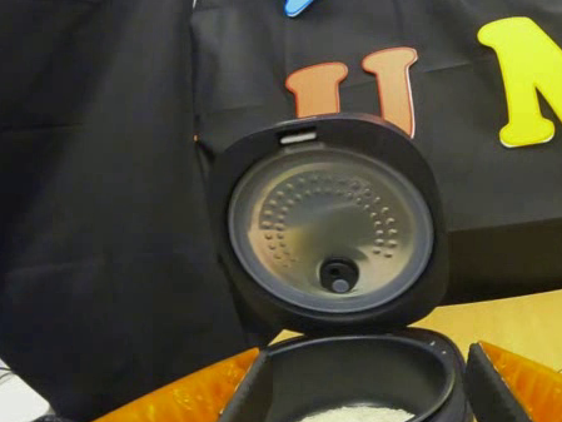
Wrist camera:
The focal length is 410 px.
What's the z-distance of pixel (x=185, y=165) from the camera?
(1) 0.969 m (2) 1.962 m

1

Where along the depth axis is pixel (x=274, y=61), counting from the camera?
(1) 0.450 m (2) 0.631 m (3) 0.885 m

3

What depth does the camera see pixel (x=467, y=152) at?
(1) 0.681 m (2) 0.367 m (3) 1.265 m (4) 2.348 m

1

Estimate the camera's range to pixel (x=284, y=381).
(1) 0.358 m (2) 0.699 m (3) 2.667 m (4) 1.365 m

1

